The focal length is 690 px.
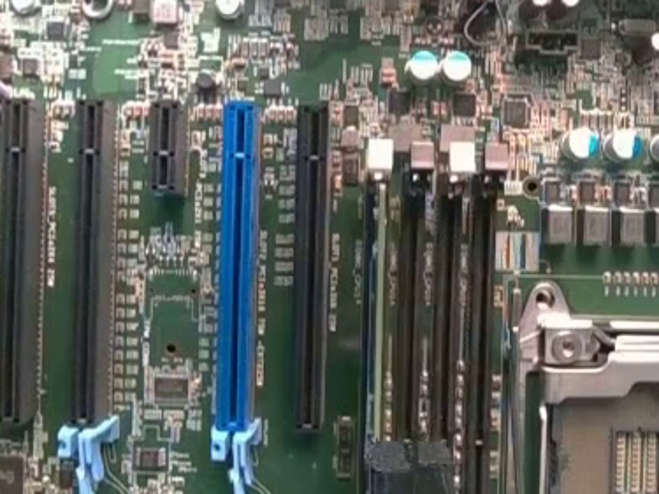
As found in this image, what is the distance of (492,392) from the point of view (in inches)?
7.91

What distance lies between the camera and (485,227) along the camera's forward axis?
0.196 m

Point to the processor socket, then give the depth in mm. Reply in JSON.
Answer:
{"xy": [640, 415], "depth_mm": 198}

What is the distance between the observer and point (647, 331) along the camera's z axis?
0.195 meters

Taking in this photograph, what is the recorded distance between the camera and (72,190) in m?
0.203

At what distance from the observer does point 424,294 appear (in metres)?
0.200

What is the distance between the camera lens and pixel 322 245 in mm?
197

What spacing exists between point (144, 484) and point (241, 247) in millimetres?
75

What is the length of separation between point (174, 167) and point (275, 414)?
76 mm

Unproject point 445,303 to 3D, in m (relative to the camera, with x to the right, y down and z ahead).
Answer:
(0.033, 0.016, 0.199)

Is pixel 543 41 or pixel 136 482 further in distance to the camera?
pixel 136 482

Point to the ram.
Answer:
[382,310]

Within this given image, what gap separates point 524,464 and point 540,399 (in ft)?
0.065

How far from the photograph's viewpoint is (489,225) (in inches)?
7.72

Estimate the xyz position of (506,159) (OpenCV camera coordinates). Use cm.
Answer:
(4.7, -2.3, 17.9)

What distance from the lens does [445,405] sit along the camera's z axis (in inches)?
7.91

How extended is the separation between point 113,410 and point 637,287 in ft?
0.512
